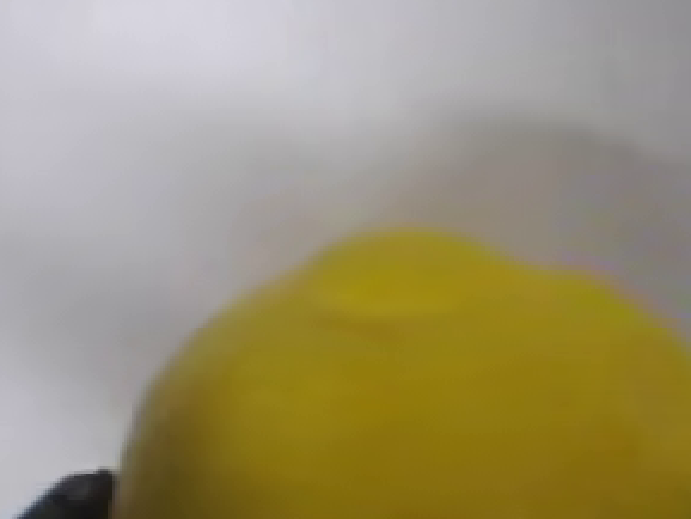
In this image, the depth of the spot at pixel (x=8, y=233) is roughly fourteen centimetres.
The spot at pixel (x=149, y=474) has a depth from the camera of ten centimetres.
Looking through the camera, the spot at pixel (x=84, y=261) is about fourteen centimetres away.
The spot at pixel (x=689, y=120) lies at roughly thirteen centimetres from the camera.
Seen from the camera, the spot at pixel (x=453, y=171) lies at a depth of fourteen centimetres.
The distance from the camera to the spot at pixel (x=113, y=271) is fourteen centimetres.
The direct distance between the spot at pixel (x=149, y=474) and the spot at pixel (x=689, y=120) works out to seven centimetres.
